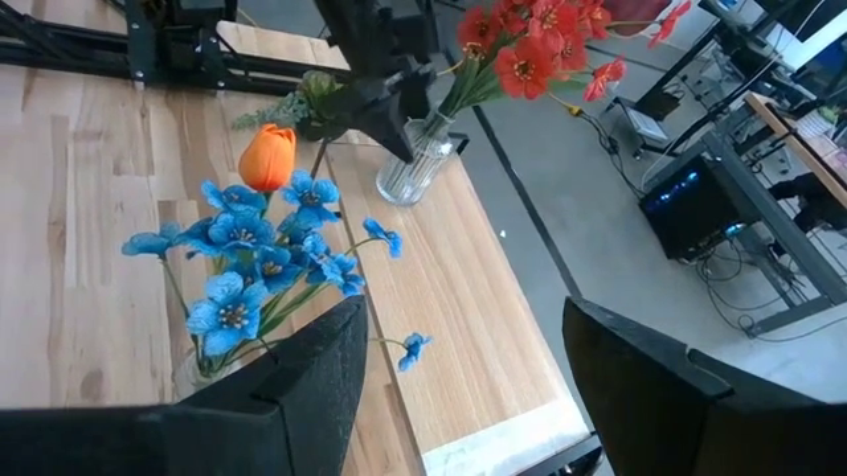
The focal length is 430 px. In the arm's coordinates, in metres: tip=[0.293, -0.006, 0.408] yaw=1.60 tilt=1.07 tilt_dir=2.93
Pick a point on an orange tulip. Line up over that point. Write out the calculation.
Orange tulip: pixel (266, 165)
Going straight down, the gripper lands: below the image
Gap right in the image ~ -0.071 m
Gap up in the image ~ 0.149 m
Image right, in the arm's axes = (cos(yaw), sin(yaw)) = (cos(1.60), sin(1.60)) = (-0.029, 1.000)
Image up, in the arm's axes = (-sin(yaw), cos(yaw)) = (-1.000, -0.029)
Move = gap right * image right + gap up * image up = -0.071 * (-0.029, 1.000) + 0.149 * (-1.000, -0.029) = (-0.147, -0.075) m
Goal = tip + move = (0.293, -0.006) + (-0.147, -0.075) = (0.146, -0.081) m
Distance to move = sqrt((-0.147)**2 + (-0.075)**2) = 0.165 m
Lined up to begin with (within 0.02 m)? 0.165 >= 0.02, so no
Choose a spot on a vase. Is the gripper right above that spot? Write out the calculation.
Vase: pixel (404, 179)
Going straight down, the gripper lands: below the image
Gap right in the image ~ 0.059 m
Gap up in the image ~ 0.300 m
Image right, in the arm's axes = (cos(yaw), sin(yaw)) = (cos(1.60), sin(1.60)) = (-0.029, 1.000)
Image up, in the arm's axes = (-sin(yaw), cos(yaw)) = (-1.000, -0.029)
Move = gap right * image right + gap up * image up = 0.059 * (-0.029, 1.000) + 0.300 * (-1.000, -0.029) = (-0.302, 0.050) m
Goal = tip + move = (0.293, -0.006) + (-0.302, 0.050) = (-0.009, 0.044) m
Distance to move = sqrt((-0.302)**2 + 0.050**2) = 0.306 m
Lined up (within 0.02 m)? 0.306 >= 0.02, so no
